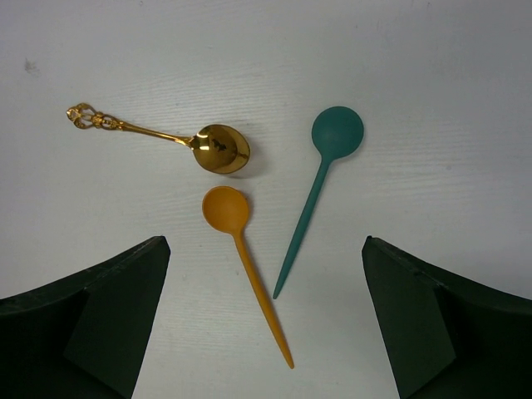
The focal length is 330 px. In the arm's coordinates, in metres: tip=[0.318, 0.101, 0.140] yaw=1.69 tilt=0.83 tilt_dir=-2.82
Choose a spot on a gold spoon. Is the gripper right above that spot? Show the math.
Gold spoon: at (220, 150)
Going straight down, the gripper lands at: (299, 216)
Gap right in the picture ≈ -0.062 m
Gap up in the picture ≈ 0.055 m
Picture right, in the arm's axes = (cos(yaw), sin(yaw)) = (cos(1.69), sin(1.69)) = (-0.119, 0.993)
Picture up, in the arm's axes = (-sin(yaw), cos(yaw)) = (-0.993, -0.119)
Move = gap right × picture right + gap up × picture up = -0.062 × (-0.119, 0.993) + 0.055 × (-0.993, -0.119) = (-0.047, -0.068) m
Goal = tip + move = (0.318, 0.101) + (-0.047, -0.068) = (0.271, 0.033) m
Distance to move = √((-0.047)² + (-0.068)²) = 0.083 m
Lined up (within 0.02 m)? 0.083 ≥ 0.02, so no
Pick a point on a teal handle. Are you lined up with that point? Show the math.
Teal handle: at (305, 216)
Going straight down, the gripper lands at: (299, 216)
Gap right in the picture ≈ 0.006 m
Gap up in the picture ≈ -0.001 m
Picture right, in the arm's axes = (cos(yaw), sin(yaw)) = (cos(1.69), sin(1.69)) = (-0.119, 0.993)
Picture up, in the arm's axes = (-sin(yaw), cos(yaw)) = (-0.993, -0.119)
Move = gap right × picture right + gap up × picture up = 0.006 × (-0.119, 0.993) + (-0.001) × (-0.993, -0.119) = (0.000, 0.006) m
Goal = tip + move = (0.318, 0.101) + (0.000, 0.006) = (0.318, 0.107) m
Distance to move = √(0.000² + 0.006²) = 0.006 m
Lined up (within 0.02 m)? 0.006 < 0.02, so yes
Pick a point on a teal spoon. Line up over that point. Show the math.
Teal spoon: at (337, 128)
Going straight down, the gripper lands at: (299, 216)
Gap right in the picture ≈ 0.032 m
Gap up in the picture ≈ 0.072 m
Picture right, in the arm's axes = (cos(yaw), sin(yaw)) = (cos(1.69), sin(1.69)) = (-0.119, 0.993)
Picture up, in the arm's axes = (-sin(yaw), cos(yaw)) = (-0.993, -0.119)
Move = gap right × picture right + gap up × picture up = 0.032 × (-0.119, 0.993) + 0.072 × (-0.993, -0.119) = (-0.075, 0.023) m
Goal = tip + move = (0.318, 0.101) + (-0.075, 0.023) = (0.243, 0.124) m
Distance to move = √((-0.075)² + 0.023²) = 0.078 m
Lined up before the move (within 0.02 m)? 0.078 ≥ 0.02, so no
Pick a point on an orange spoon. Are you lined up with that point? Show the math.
Orange spoon: at (226, 209)
Going straight down, the gripper lands at: (299, 216)
Gap right in the picture ≈ -0.064 m
Gap up in the picture ≈ 0.004 m
Picture right, in the arm's axes = (cos(yaw), sin(yaw)) = (cos(1.69), sin(1.69)) = (-0.119, 0.993)
Picture up, in the arm's axes = (-sin(yaw), cos(yaw)) = (-0.993, -0.119)
Move = gap right × picture right + gap up × picture up = -0.064 × (-0.119, 0.993) + 0.004 × (-0.993, -0.119) = (0.004, -0.064) m
Goal = tip + move = (0.318, 0.101) + (0.004, -0.064) = (0.322, 0.037) m
Distance to move = √(0.004² + (-0.064)²) = 0.064 m
Lined up (within 0.02 m)? 0.064 ≥ 0.02, so no
